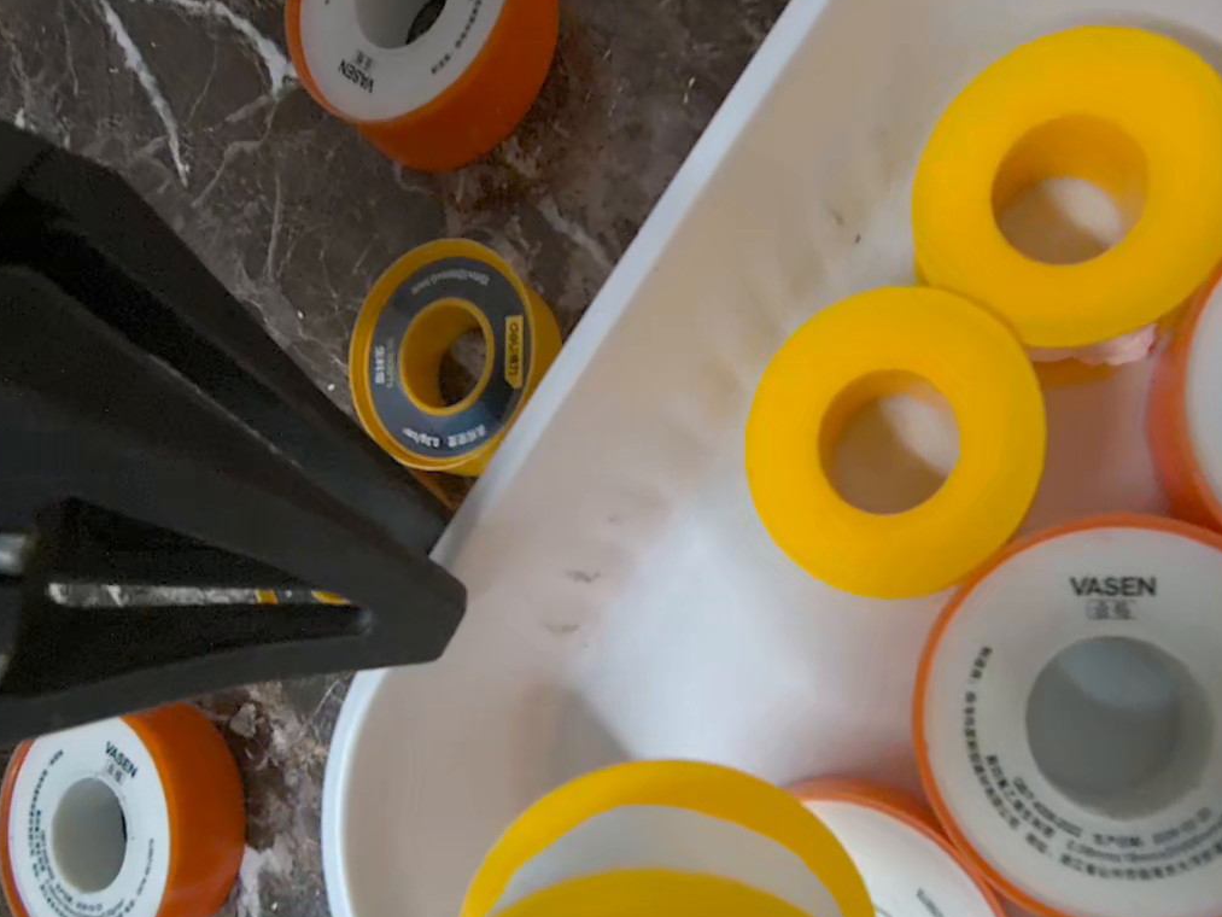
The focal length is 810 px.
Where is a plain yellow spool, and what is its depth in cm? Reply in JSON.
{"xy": [1097, 105], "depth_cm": 15.3}
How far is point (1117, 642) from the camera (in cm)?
15.8
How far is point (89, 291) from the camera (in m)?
0.119
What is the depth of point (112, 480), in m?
0.100
